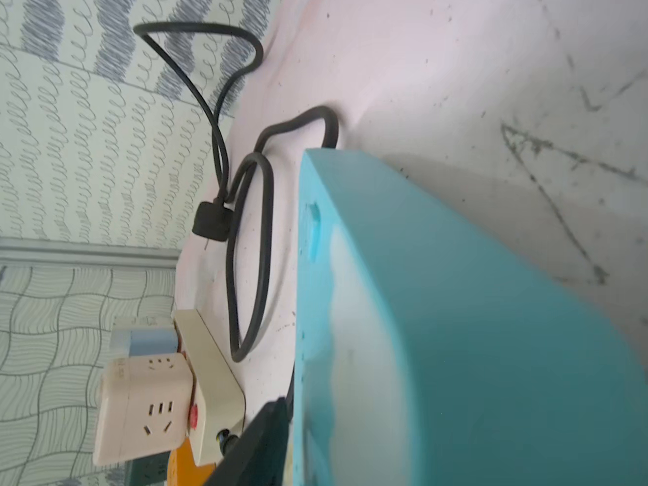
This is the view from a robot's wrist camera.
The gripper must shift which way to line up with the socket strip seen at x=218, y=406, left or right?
Left, judging by the image.
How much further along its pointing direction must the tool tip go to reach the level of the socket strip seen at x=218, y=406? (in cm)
Roughly 10.3 cm ahead of the tips.
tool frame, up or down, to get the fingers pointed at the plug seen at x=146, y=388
To aim directly at the plug seen at x=146, y=388, the end effector must shift, in its own frame, down.
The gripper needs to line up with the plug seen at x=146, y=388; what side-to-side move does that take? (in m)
Best guess: 0.171 m to the left.
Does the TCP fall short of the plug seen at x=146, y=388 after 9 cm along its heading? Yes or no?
yes
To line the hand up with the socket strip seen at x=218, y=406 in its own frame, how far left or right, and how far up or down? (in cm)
It's 11.5 cm to the left and 13.4 cm down in the gripper's frame.
